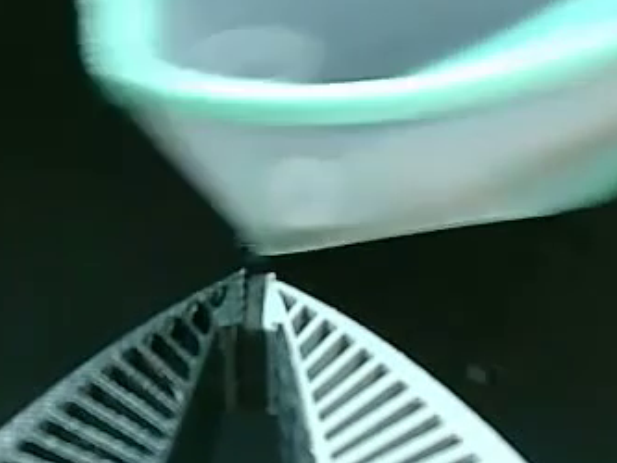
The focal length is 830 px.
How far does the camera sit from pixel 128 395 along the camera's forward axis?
0.108 metres

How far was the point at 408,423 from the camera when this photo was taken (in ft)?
0.326

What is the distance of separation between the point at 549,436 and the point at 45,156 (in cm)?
22.8

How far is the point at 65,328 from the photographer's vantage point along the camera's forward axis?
1.101 feet

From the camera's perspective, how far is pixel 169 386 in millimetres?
111

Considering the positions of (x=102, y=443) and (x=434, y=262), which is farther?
(x=434, y=262)

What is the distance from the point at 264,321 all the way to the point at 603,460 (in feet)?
0.728

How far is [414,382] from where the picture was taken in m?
0.106

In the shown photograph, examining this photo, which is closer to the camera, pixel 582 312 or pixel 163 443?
pixel 163 443

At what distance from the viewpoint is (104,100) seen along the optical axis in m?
0.352

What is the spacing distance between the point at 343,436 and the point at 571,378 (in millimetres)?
235

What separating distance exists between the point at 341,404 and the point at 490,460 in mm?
20

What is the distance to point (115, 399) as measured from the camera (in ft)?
0.354

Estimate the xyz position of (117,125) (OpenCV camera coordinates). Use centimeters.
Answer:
(-8.0, -4.5, 34.9)

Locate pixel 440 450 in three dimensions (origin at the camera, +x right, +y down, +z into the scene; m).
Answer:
(0.015, 0.024, 0.094)

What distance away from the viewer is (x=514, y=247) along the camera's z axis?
0.321 metres

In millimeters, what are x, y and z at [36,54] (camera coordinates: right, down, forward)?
(-117, -76, 359)

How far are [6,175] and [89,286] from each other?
6.1 cm

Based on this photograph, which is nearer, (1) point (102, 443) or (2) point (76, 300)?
(1) point (102, 443)

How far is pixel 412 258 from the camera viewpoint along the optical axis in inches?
12.79
